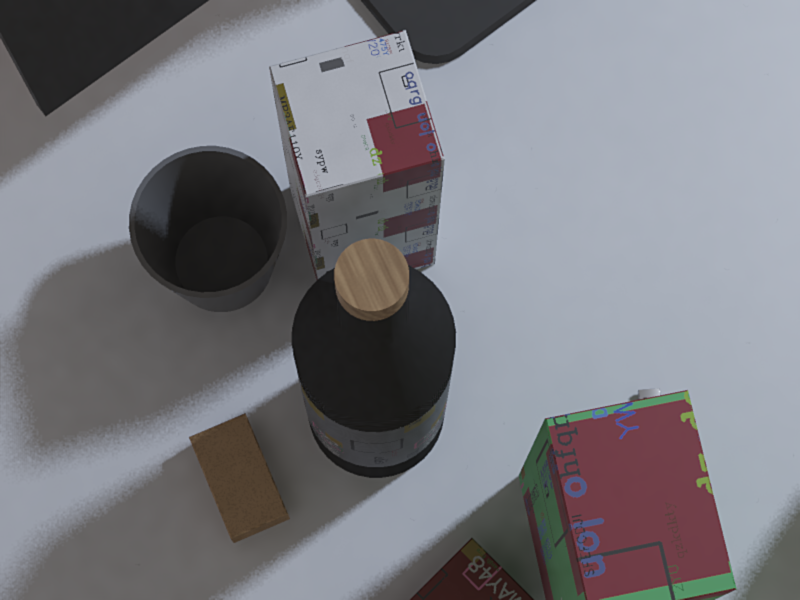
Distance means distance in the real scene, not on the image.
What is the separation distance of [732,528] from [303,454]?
0.240m

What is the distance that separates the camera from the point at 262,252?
3.455 ft

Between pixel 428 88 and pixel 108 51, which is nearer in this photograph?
pixel 108 51

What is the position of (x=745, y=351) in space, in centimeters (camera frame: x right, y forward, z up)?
(19.4, 104.5, -2.9)

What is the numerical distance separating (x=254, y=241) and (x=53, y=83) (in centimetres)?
16.2

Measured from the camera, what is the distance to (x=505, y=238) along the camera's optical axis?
1.060 metres

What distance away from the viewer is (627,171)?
1.070 m

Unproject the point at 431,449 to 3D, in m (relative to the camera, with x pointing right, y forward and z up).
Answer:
(0.017, 1.027, -0.083)

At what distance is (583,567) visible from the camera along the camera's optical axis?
0.836 metres

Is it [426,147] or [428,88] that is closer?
[426,147]

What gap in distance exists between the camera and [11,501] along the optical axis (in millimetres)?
1023

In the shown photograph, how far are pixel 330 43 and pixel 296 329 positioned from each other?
0.946 ft

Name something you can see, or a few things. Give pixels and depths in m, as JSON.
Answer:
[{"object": "cup", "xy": [209, 226], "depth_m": 1.057}, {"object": "bottle", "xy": [374, 360], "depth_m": 0.810}]

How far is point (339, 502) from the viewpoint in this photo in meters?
1.024

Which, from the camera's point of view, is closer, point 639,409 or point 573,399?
point 639,409

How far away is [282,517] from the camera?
1.003 metres

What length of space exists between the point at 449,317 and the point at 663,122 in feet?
0.927

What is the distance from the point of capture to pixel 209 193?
1030 millimetres
